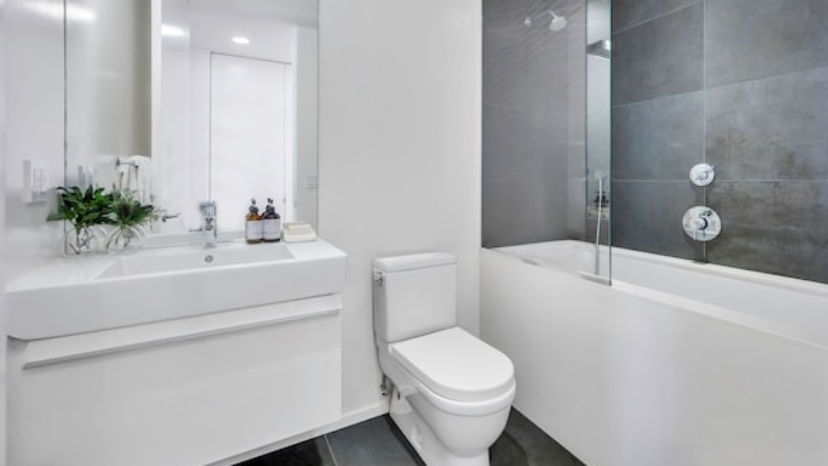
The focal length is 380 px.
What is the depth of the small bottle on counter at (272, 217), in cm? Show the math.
Edges: (271, 198), (272, 242)
Real size ≈ 18.5 cm
Apparent size = √((272 − 271)² + (242 − 198)²) = 44 px
Distance = focal length × real size ÷ apparent size = 380 × 18.5 ÷ 44 = 159.8 cm
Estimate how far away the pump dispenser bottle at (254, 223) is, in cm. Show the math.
Edges: (253, 198), (253, 243)
Real size ≈ 18.7 cm
Apparent size = 243 − 198 = 45 px
Distance = focal length × real size ÷ apparent size = 380 × 18.7 ÷ 45 = 157.9 cm
